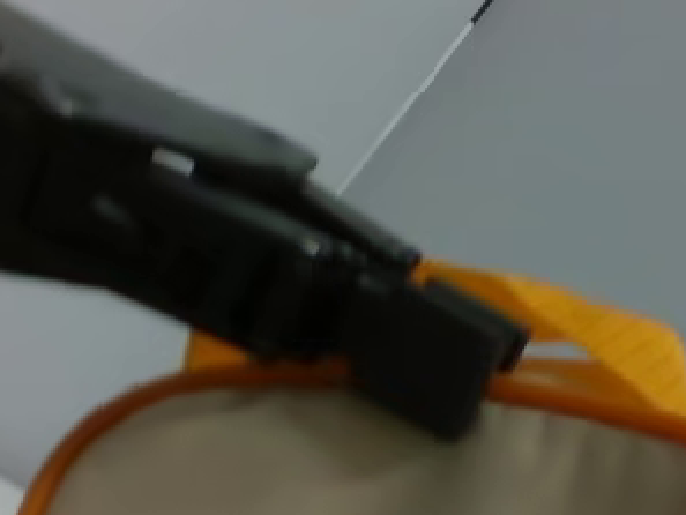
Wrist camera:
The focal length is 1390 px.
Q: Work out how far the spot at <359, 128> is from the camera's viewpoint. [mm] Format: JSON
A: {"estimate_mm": 934}
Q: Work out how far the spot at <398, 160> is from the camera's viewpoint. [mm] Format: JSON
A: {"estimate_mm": 925}
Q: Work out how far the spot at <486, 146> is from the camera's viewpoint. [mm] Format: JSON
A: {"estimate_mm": 866}
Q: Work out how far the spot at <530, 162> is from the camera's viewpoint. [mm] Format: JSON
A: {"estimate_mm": 827}
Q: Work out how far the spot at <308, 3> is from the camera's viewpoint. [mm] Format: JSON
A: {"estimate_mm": 891}
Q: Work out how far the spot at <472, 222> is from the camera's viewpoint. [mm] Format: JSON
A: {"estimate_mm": 835}
